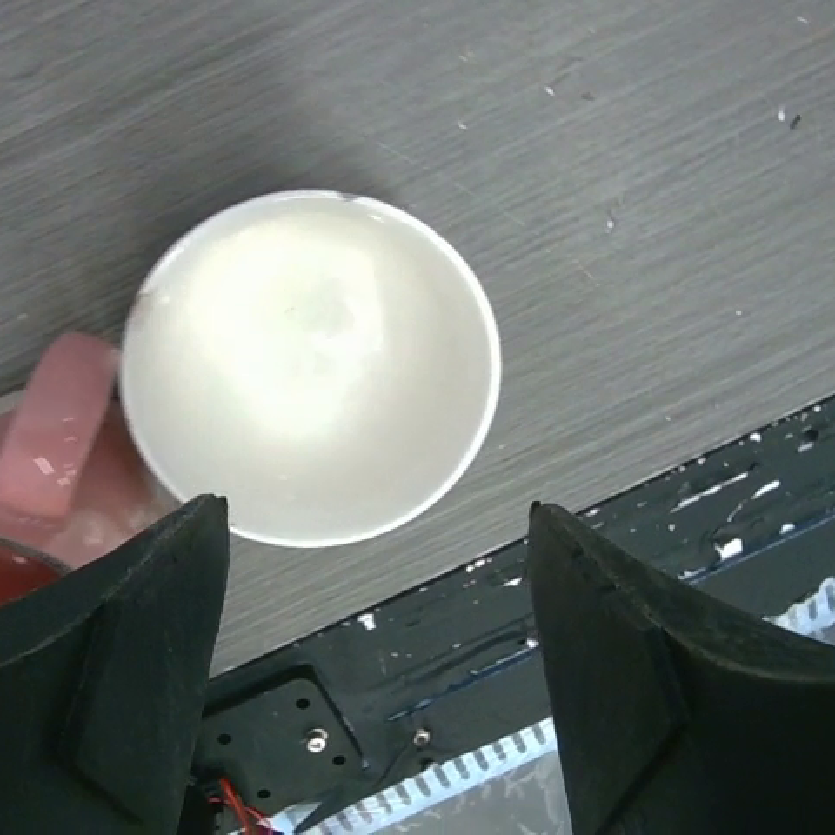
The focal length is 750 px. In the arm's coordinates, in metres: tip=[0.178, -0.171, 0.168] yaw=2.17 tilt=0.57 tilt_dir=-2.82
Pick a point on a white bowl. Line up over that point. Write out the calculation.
White bowl: at (313, 343)
Where the gripper would land: (314, 347)
Gap right in the picture ≈ 0.000 m
Gap up in the picture ≈ 0.001 m
Picture right, in the arm's axes = (cos(yaw), sin(yaw)) = (cos(2.17), sin(2.17)) = (-0.564, 0.826)
Picture up, in the arm's axes = (-sin(yaw), cos(yaw)) = (-0.826, -0.564)
Move = gap right * picture right + gap up * picture up = 0.000 * (-0.564, 0.826) + 0.001 * (-0.826, -0.564) = (-0.001, -0.001) m
Goal = tip + move = (0.178, -0.171) + (-0.001, -0.001) = (0.177, -0.172) m
Distance to move = sqrt((-0.001)^2 + (-0.001)^2) = 0.001 m
Lined up before the move (within 0.02 m)? 0.001 < 0.02, so yes
